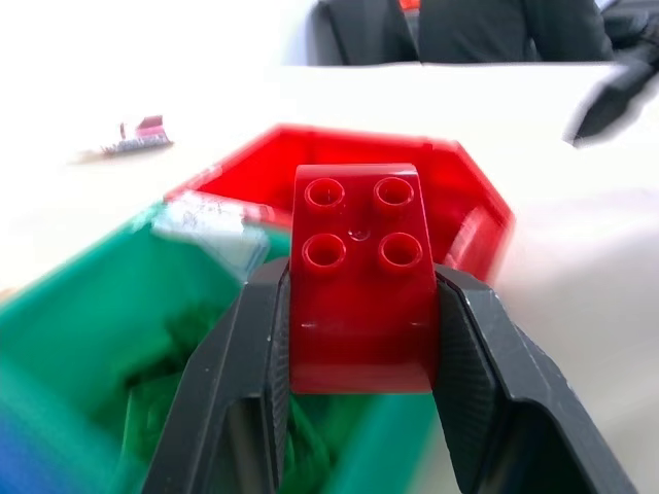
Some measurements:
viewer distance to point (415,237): 8.8 cm
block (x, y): (361,277)
